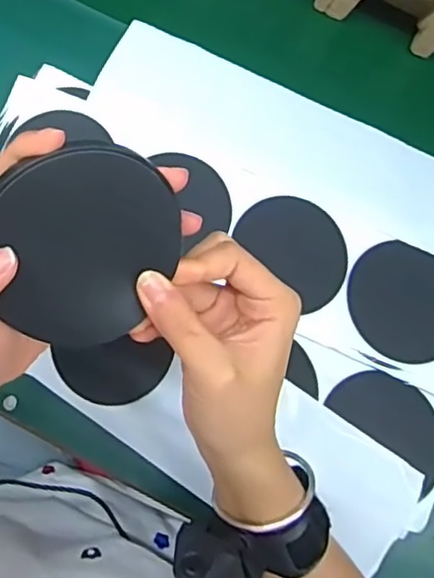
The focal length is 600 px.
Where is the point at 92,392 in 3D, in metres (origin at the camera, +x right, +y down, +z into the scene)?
(-0.095, 0.074, 0.466)

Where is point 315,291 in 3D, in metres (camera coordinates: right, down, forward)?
(0.078, -0.002, 0.512)

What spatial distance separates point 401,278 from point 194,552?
272mm

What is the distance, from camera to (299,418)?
0.50 metres

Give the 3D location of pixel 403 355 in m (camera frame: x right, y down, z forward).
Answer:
(0.141, 0.046, 0.507)

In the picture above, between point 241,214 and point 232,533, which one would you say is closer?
point 232,533

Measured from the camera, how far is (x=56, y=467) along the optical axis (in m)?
0.60

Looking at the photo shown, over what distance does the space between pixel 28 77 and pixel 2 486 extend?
1.198ft

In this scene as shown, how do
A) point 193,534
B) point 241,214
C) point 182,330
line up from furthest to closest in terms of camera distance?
point 241,214 > point 193,534 > point 182,330

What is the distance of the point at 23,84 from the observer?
0.48 meters

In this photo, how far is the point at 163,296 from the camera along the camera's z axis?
292 millimetres

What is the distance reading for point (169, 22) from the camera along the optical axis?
63.1 cm

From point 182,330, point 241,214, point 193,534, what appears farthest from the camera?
point 241,214

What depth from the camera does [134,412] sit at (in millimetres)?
467

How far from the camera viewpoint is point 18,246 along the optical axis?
10.17 inches

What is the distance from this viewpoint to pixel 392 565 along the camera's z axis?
0.51m

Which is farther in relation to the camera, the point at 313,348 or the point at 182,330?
the point at 313,348

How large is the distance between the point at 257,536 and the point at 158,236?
18.0 centimetres

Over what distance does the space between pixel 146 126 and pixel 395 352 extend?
0.27 m

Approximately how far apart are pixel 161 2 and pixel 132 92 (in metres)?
0.17

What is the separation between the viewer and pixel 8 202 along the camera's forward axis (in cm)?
24.7

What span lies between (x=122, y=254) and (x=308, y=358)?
25.6 cm

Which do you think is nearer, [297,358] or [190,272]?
[190,272]
